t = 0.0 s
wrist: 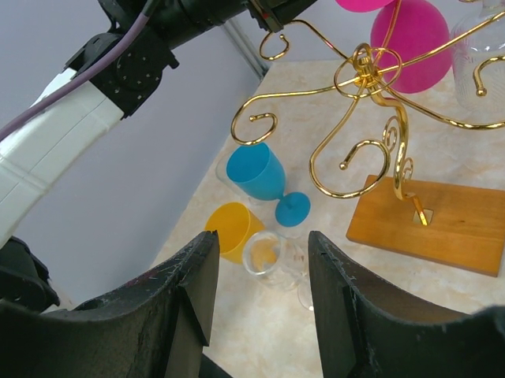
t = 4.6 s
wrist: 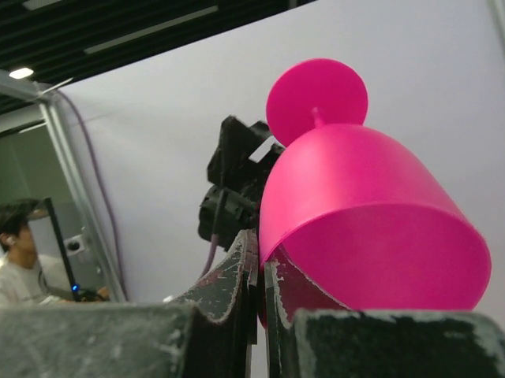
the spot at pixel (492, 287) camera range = 758 millimetres
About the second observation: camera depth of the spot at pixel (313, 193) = 114 millimetres
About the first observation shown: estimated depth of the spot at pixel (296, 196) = 665 millimetres
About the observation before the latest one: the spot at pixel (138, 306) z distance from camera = 72 millimetres
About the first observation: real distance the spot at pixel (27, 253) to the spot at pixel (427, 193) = 531 millimetres
